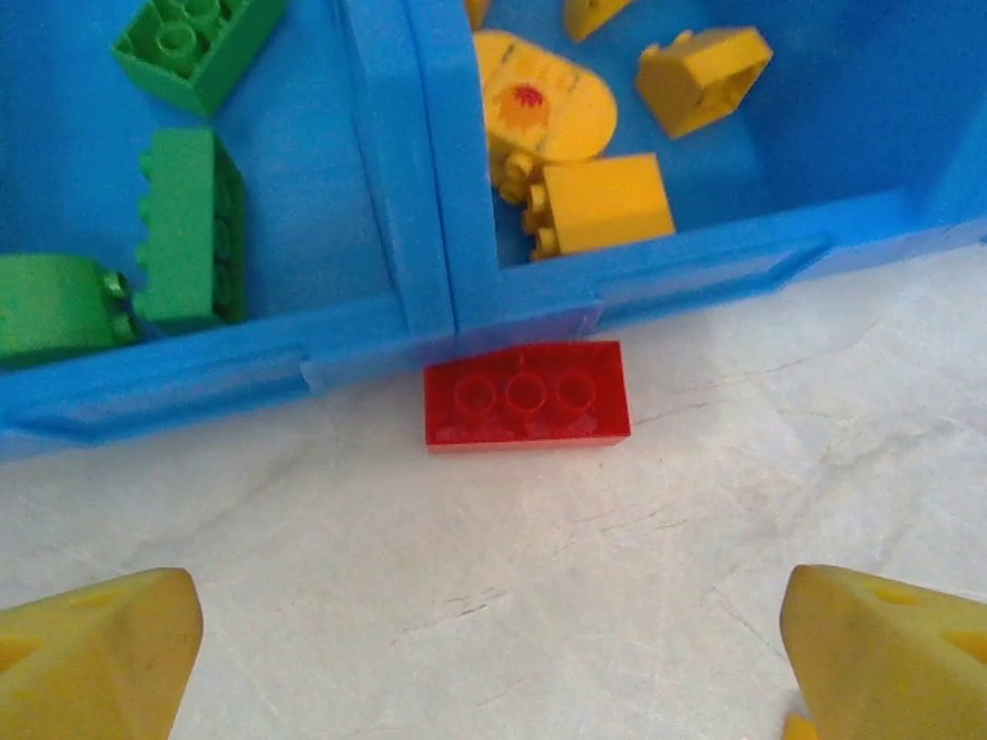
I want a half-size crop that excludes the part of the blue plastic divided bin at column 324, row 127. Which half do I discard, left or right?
Left
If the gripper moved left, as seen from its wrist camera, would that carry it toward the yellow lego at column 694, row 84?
No
